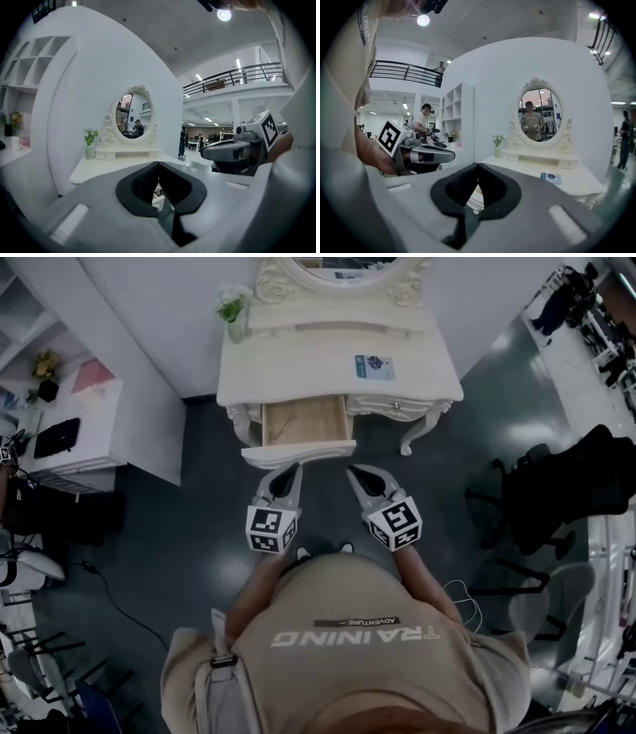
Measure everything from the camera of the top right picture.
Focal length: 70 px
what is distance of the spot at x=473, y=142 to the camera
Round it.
Approximately 134 cm.
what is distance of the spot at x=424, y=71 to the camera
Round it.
Approximately 258 cm.
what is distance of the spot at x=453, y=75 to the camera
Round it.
Approximately 201 cm.
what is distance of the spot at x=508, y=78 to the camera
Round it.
Approximately 86 cm.
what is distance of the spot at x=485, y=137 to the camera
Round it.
Approximately 115 cm.
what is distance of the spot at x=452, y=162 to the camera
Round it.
Approximately 104 cm.
